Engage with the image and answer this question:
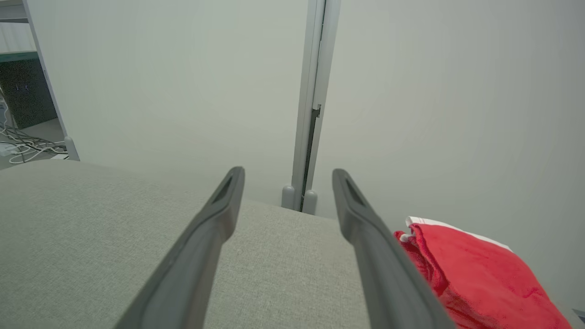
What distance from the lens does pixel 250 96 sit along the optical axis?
609mm

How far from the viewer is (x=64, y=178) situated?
16.92 inches

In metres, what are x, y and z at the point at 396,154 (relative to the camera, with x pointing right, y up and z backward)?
(0.266, 0.017, -0.568)

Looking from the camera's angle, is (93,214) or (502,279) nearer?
(502,279)

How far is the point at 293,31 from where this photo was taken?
517mm

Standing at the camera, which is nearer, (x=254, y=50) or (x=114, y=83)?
(x=254, y=50)

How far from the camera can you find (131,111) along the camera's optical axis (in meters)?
0.746

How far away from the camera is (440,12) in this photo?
0.431 meters

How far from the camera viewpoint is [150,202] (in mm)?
385

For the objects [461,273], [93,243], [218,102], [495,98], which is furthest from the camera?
[218,102]

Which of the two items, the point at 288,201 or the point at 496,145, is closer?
the point at 496,145

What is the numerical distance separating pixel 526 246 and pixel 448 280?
622mm

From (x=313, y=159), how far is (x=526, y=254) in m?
0.638

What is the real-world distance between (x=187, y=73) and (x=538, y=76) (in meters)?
0.827

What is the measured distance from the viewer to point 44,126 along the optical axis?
1618mm

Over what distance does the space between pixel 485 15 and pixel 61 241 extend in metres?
0.797

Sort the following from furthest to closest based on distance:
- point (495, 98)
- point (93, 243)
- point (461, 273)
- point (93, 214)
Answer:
point (495, 98)
point (93, 214)
point (93, 243)
point (461, 273)

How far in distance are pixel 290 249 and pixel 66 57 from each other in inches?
39.60

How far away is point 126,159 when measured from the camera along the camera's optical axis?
0.851 meters

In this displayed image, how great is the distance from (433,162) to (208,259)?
2.022ft

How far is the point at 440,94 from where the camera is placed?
49.0 centimetres

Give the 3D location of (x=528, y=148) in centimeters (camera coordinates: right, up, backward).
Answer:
(53.4, 2.9, -48.0)

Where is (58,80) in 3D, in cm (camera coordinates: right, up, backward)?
(-86.6, 30.1, -78.7)
